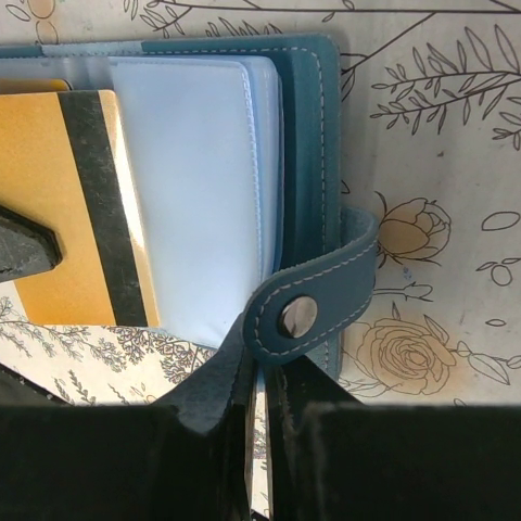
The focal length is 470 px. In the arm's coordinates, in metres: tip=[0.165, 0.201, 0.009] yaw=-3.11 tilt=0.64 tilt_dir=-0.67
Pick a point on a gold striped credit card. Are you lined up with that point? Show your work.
Gold striped credit card: pixel (43, 140)
Going straight down, the gripper lands at: (272, 312)
Error right in the picture ~ -0.068 m
Error up in the picture ~ 0.053 m
Picture right, in the arm's axes = (cos(yaw), sin(yaw)) = (cos(-3.11), sin(-3.11)) = (-1.000, -0.032)
Picture up, in the arm's axes = (-sin(yaw), cos(yaw)) = (0.032, -1.000)
Move = error right * picture right + error up * picture up = -0.068 * (-1.000, -0.032) + 0.053 * (0.032, -1.000) = (0.070, -0.051) m
Goal = tip + move = (0.165, 0.201) + (0.070, -0.051) = (0.235, 0.150) m
Distance to move = sqrt(0.070**2 + (-0.051)**2) = 0.087 m
Lined up (within 0.02 m)? 0.087 >= 0.02, so no
